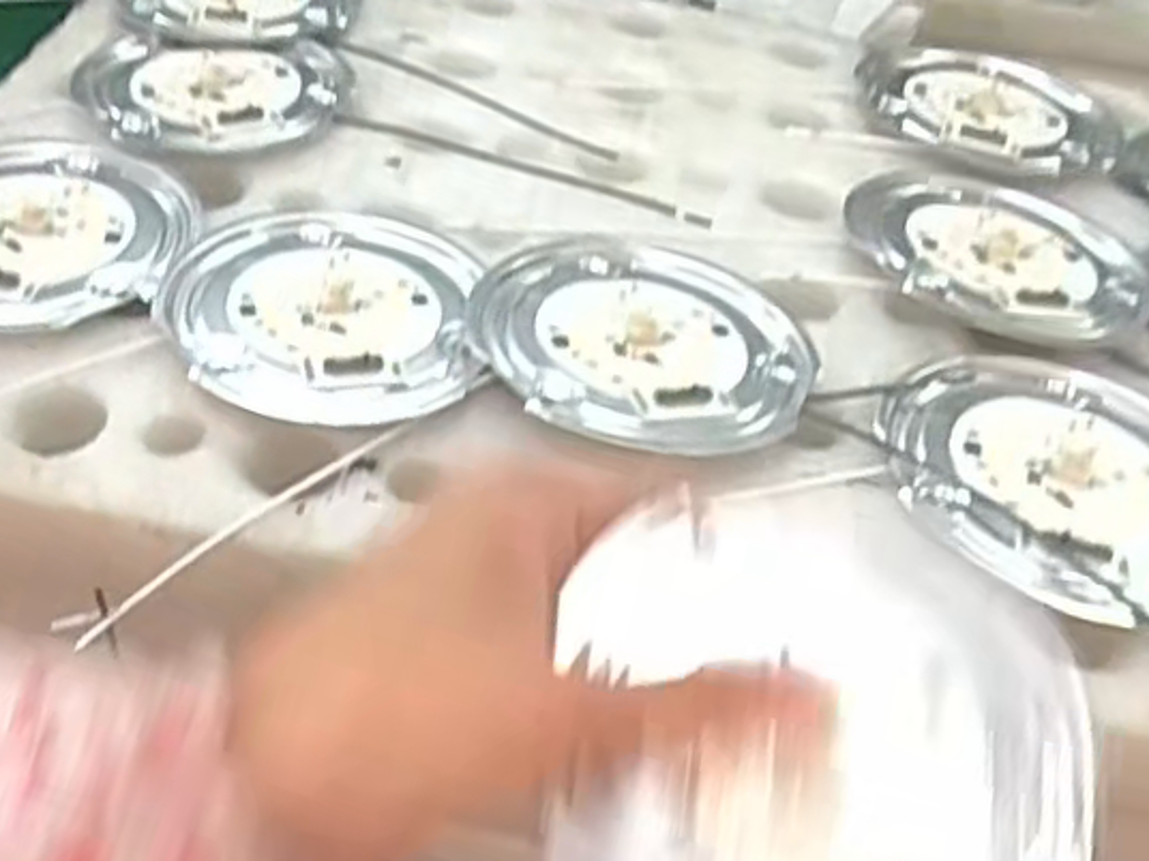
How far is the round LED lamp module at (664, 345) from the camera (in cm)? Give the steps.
Edge pixels: (467, 303), (812, 389)
Actual size ≈ 11.0 cm
Size in the image = √((812 - 467)² + (389 - 303)²) = 356 px
Focal length ≈ 1220 px
Distance from the camera = focal length × actual size / size in the image = 1220 × 11.0 / 356 = 37.7 cm
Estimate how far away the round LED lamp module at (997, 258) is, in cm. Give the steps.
Edge pixels: (842, 208), (1148, 310)
Actual size ≈ 11.3 cm
Size in the image = √((1148 - 842)² + (310 - 208)²) = 323 px
Distance from the camera = focal length × actual size / size in the image = 1220 × 11.3 / 323 = 42.7 cm
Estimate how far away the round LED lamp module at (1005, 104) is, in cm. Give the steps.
Edge pixels: (857, 65), (1118, 152)
Actual size ≈ 11.3 cm
Size in the image = √((1118 - 857)² + (152 - 65)²) = 275 px
Distance from the camera = focal length × actual size / size in the image = 1220 × 11.3 / 275 = 50.1 cm
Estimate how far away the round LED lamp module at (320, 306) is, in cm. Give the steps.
Edge pixels: (153, 306), (466, 306)
Actual size ≈ 9.8 cm
Size in the image = 466 - 153 = 313 px
Distance from the camera = focal length × actual size / size in the image = 1220 × 9.8 / 313 = 38.2 cm
